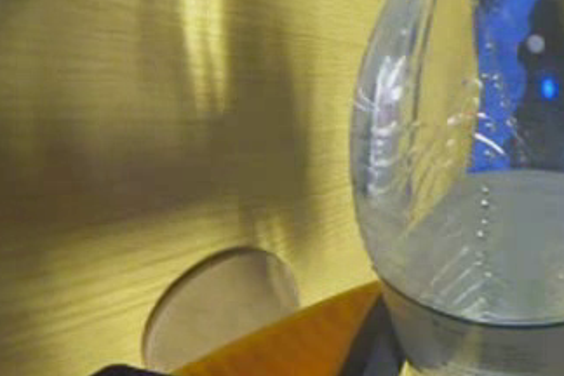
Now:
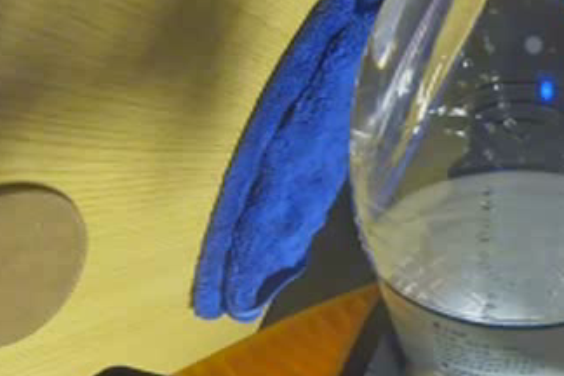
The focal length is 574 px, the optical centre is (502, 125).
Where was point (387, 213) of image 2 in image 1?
moved
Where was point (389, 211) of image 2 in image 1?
moved
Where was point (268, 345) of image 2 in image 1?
on the gripper
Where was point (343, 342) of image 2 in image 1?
on the gripper
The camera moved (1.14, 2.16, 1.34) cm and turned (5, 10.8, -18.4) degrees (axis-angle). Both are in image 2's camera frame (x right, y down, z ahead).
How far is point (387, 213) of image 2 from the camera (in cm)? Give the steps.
Same point in image 1: it moved, so can't triangulate
Estimated depth ≈ 10.1 cm
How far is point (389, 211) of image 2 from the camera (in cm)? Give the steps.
Same point in image 1: it moved, so can't triangulate
Estimated depth ≈ 10.0 cm
